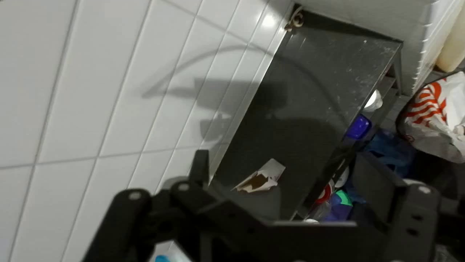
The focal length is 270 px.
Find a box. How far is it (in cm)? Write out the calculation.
Position in the image: (271, 170)
Opposite edges: (254, 172), (268, 190)
Apparent size = sqrt((268 - 254)**2 + (190 - 172)**2) = 23 px
Actual size ~ 4.4 cm
Distance from the camera = focal length * actual size / apparent size = 270 * 4.4 / 23 = 51.7 cm
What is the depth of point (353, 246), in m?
0.085
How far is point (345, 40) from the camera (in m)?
0.511
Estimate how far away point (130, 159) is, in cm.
42.0
